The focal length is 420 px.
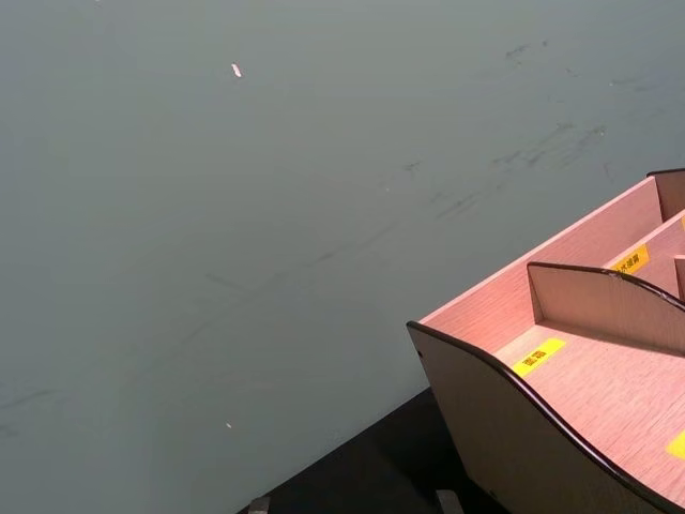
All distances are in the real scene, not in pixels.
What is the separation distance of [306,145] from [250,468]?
0.313 m

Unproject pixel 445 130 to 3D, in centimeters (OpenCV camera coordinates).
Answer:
(9.8, -11.6, 40.6)

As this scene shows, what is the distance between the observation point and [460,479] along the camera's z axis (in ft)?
1.119

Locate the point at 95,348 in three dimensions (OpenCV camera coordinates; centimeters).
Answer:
(-20.6, 8.1, 34.6)

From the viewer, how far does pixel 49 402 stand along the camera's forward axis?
343mm

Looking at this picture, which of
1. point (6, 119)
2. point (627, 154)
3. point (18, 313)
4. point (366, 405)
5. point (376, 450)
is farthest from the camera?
point (627, 154)

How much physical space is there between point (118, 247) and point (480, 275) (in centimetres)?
34.7

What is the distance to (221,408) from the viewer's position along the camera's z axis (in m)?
0.389

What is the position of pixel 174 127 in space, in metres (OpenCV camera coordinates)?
(-0.135, -0.097, 0.334)

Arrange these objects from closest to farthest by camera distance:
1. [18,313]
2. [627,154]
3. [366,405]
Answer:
1. [18,313]
2. [366,405]
3. [627,154]

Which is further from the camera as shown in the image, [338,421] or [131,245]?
[338,421]

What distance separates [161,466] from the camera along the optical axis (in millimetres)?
382

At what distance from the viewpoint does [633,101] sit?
0.472 meters

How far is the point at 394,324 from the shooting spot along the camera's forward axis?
16.87 inches

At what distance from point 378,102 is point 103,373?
0.334 meters

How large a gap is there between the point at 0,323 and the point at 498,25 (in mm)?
502

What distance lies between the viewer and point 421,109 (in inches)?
15.54

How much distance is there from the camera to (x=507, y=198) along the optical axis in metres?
0.443

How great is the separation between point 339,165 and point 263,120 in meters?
0.076

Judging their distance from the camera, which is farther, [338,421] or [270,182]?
[338,421]

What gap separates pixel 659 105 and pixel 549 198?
0.598ft

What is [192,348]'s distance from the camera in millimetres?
371

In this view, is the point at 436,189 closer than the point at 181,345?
No
